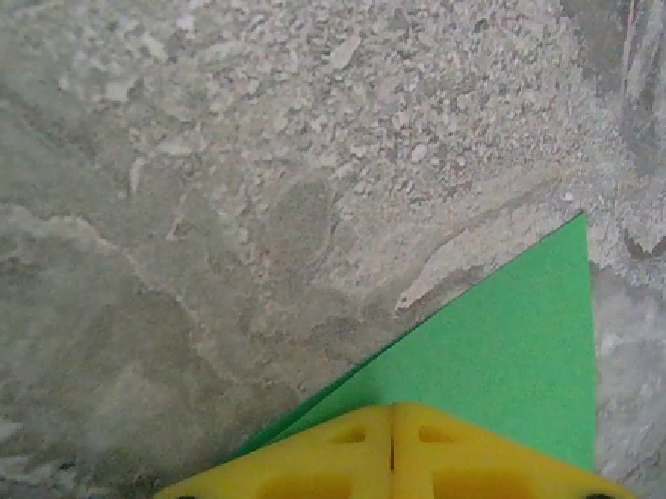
What's the depth to the spot at pixel (239, 198)? Tell me briefly.
Answer: About 2.8in.
What's the depth to the spot at pixel (585, 195)? Tell me briefly.
Answer: About 5.0in.
What's the depth to the spot at pixel (238, 201)? Tell me briefly.
Answer: About 2.8in.
What's the depth to the paper at (509, 336)? Tell me briefly.
Answer: About 4.6in.
What's the depth to the spot at pixel (323, 433)? Tell me briefly.
Answer: About 3.2in.
What's the depth to the spot at pixel (406, 277)? Tell me briefly.
Answer: About 3.7in.
how far is it the paper at (509, 336) to the spot at pixel (585, 195)
Tell me briefly.
Answer: About 1.5in apart.
In this image, is the spot at pixel (507, 168) over 1.9in away from the camera? Yes or no?
Answer: yes
